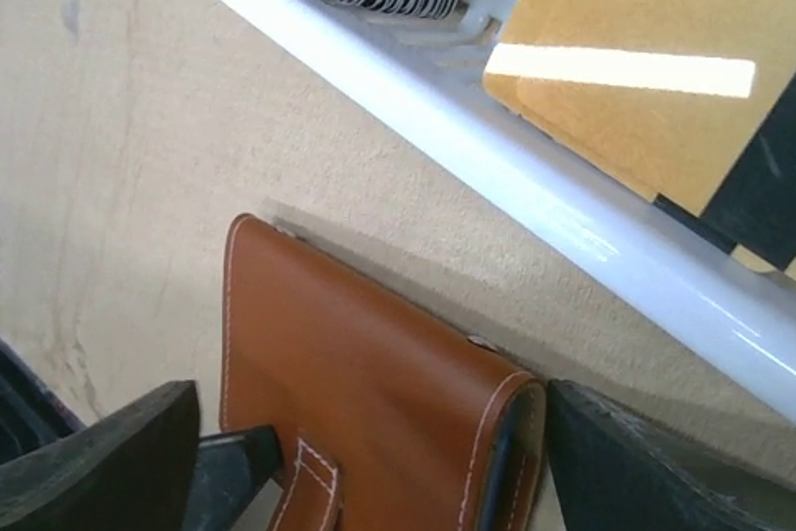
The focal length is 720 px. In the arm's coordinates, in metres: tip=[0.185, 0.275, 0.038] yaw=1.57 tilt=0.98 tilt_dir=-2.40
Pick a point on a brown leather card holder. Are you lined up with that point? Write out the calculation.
Brown leather card holder: pixel (403, 411)
Spot straight below the gripper: (407, 392)
Error right in the image ≈ -0.001 m
Error up in the image ≈ -0.004 m
Image right, in the arm's axes = (cos(yaw), sin(yaw)) = (cos(1.57), sin(1.57)) = (0.001, 1.000)
Image up, in the arm's axes = (-sin(yaw), cos(yaw)) = (-1.000, 0.001)
Move = error right × image right + error up × image up = -0.001 × (0.001, 1.000) + (-0.004) × (-1.000, 0.001) = (0.004, -0.001) m
Target = tip + move = (0.185, 0.275) + (0.004, -0.001) = (0.189, 0.274) m
Length of the move = √(0.004² + (-0.001)²) = 0.004 m
Lined up (within 0.02 m)? 0.004 < 0.02, so yes
